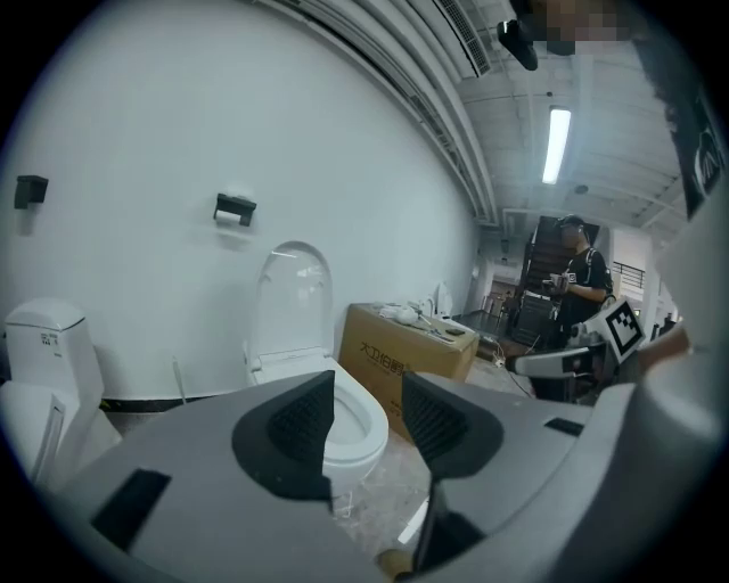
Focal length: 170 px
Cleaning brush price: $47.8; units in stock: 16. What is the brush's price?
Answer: The cleaning brush costs $47.8.
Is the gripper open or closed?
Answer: Open
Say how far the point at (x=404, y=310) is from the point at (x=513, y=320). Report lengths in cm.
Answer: Estimated: 332.1 cm.
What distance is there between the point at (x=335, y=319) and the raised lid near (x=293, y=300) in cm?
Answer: The distance is about 50.8 cm.
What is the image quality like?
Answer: Fisheye view with dark corners, slightly soft
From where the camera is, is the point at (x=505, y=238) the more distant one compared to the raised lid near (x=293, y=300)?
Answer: Yes.
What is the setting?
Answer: An indoor room with toilets along a white wall
